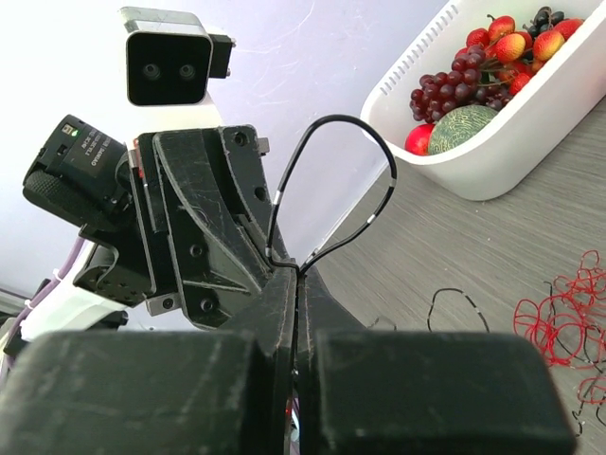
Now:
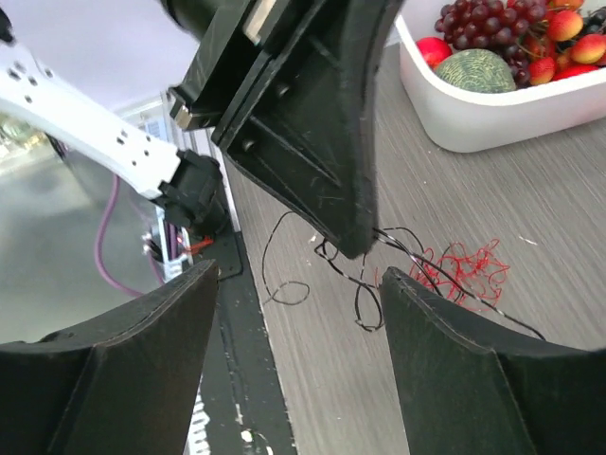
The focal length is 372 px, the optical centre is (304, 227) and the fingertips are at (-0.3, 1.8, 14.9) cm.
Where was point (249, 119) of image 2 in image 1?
[186, 284]
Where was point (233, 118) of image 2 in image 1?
[180, 290]
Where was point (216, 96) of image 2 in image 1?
[168, 280]
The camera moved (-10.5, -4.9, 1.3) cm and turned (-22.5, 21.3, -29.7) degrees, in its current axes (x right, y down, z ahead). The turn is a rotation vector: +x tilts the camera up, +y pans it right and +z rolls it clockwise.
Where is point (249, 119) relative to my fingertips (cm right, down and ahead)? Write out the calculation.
Same point in image 1: (186, 284)
Lens distortion: small
With the camera's turn undone = (186, 284) rotated by (22.5, -21.3, 29.7) degrees = (22, 6)
Disparity in x = 22 - 249 = -227 px
Pixels from centre = 22 - 304 = -282 px
Depth = (focal length * move right - pixels from centre * move ahead) / disparity = (372 * (-10.5) - (-282) * 1.3) / (-227) = (-3906 - (-366.6)) / (-227) = -3539.4 / (-227) = 15.6 cm
Right of the camera = (x - centre x) * depth / focal length = (249 - 304) * 15.6 / 372 = -2.3 cm
Down from the camera = (y - centre y) * depth / focal length = (119 - 227) * 15.6 / 372 = -4.5 cm
From the fingertips = (right, down, depth) - fingertips = (-2.3, -4.5, 15.6) - (-0.3, 1.8, 14.9) = (-2.0, -6.3, 0.7) cm
Between the fingers? no
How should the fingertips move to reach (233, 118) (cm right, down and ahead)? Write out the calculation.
Same point in image 1: (180, 290)
Lens distortion: small
With the camera's turn undone = (180, 290) rotated by (22.5, -21.3, 29.7) degrees = (10, 8)
Disparity in x = 10 - 233 = -223 px
Pixels from centre = 10 - 304 = -294 px
Depth = (focal length * move right - pixels from centre * move ahead) / disparity = (372 * (-10.5) - (-294) * 1.3) / (-223) = (-3906 - (-382.2)) / (-223) = -3523.8 / (-223) = 15.8 cm
Right of the camera = (x - centre x) * depth / focal length = (233 - 304) * 15.8 / 372 = -3.0 cm
Down from the camera = (y - centre y) * depth / focal length = (118 - 227) * 15.8 / 372 = -4.6 cm
From the fingertips = (right, down, depth) - fingertips = (-3.0, -4.6, 15.8) - (-0.3, 1.8, 14.9) = (-2.7, -6.4, 0.9) cm
Between the fingers? no
